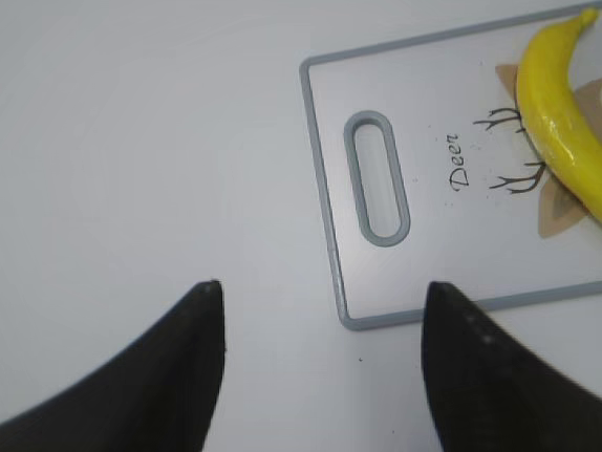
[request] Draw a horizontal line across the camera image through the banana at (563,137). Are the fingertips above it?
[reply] No.
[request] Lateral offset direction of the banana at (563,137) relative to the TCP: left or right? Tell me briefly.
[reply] Easy: right.
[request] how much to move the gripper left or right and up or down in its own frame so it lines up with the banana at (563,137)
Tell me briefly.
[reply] Go 17.7 cm right and 2.7 cm down.
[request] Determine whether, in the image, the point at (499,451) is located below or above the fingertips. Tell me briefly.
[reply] In the image, the point at (499,451) is below the fingertips.
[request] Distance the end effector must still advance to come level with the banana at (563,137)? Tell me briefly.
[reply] 26.3 cm in the pointing direction.
